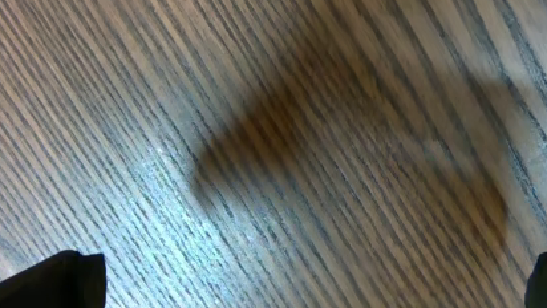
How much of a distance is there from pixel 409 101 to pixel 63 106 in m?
0.096

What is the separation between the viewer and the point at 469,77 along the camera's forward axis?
99 mm

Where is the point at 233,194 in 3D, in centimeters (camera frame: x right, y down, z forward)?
(-1.1, 1.1, 12.2)

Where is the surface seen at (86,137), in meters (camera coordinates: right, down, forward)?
(-0.053, -0.005, 0.127)

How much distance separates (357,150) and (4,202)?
111 mm

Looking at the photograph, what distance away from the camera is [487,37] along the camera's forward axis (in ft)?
0.314

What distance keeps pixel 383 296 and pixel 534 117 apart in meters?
0.062

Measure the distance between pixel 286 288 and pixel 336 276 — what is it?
0.015 m

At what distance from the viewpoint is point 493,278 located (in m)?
0.113

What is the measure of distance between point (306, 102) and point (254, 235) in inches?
1.62

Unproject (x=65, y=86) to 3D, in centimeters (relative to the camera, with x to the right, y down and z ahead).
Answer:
(-5.8, -1.9, 12.3)

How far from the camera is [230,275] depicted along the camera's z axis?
129 millimetres

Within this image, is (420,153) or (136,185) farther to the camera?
(136,185)

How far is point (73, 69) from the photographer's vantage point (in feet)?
0.398

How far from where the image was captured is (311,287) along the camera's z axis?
0.410 ft

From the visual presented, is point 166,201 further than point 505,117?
Yes

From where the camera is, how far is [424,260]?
115mm

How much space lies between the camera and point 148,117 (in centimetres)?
12.1

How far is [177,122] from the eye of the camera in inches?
4.69

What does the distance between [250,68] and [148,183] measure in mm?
46

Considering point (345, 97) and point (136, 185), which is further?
point (136, 185)
